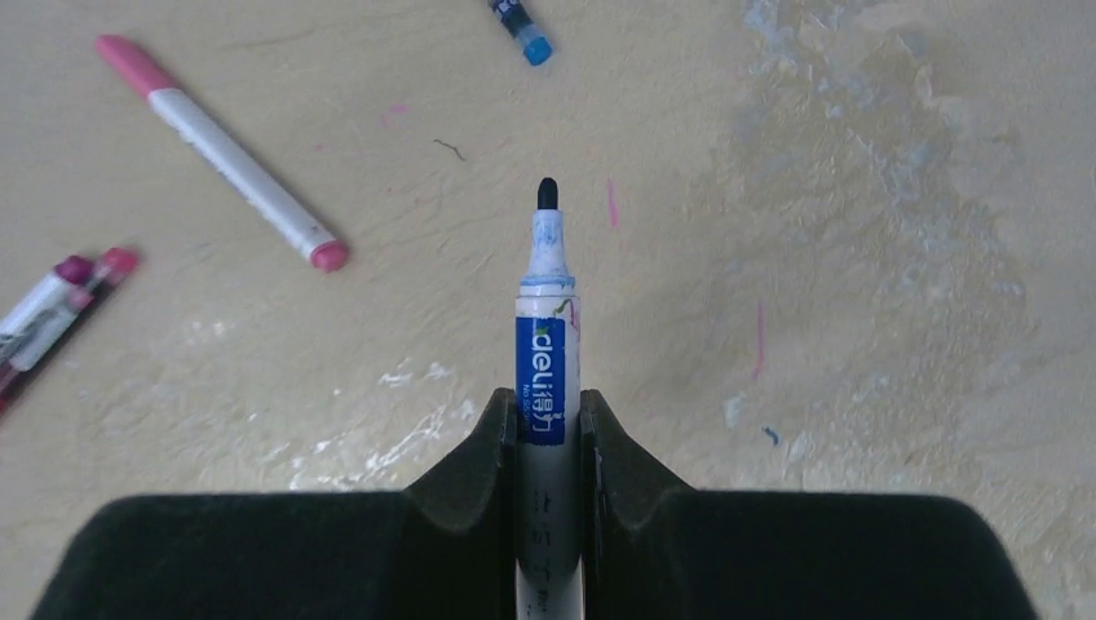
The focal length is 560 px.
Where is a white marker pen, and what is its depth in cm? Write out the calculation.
Pixel: (546, 351)
Edge pixels: (517, 399), (578, 398)
Size in pixels = √((578 - 517)² + (399 - 398)²) = 61 px
Physical size ≈ 1.3 cm
Distance = focal length × physical size / size in pixels = 560 × 1.3 / 61 = 11.9 cm
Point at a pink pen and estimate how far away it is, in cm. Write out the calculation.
Pixel: (321, 248)
Edge pixels: (102, 36), (340, 267)
Size in pixels = √((340 - 102)² + (267 - 36)²) = 332 px
Physical size ≈ 12.5 cm
Distance = focal length × physical size / size in pixels = 560 × 12.5 / 332 = 21.1 cm
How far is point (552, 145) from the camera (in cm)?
20.5
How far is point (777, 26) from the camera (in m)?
0.199
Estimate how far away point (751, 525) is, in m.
0.033
